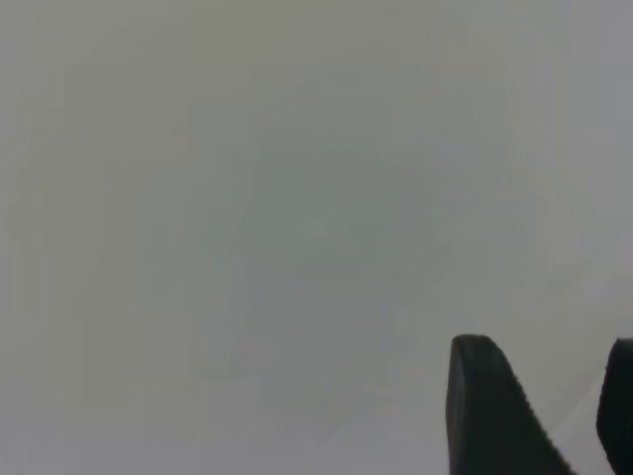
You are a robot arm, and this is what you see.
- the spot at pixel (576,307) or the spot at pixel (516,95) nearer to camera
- the spot at pixel (516,95)
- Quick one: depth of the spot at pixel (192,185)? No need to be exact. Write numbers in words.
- thirty-eight centimetres
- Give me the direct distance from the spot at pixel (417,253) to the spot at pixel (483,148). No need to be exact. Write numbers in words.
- nine centimetres
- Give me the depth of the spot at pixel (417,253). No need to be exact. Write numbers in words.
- forty-five centimetres
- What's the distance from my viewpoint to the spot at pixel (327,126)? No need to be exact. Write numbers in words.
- thirty-nine centimetres
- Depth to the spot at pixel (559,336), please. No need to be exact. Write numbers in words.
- fifty-one centimetres
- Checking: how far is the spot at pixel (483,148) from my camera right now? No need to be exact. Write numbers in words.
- forty-three centimetres
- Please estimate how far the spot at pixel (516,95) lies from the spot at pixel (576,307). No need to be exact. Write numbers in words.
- twenty centimetres
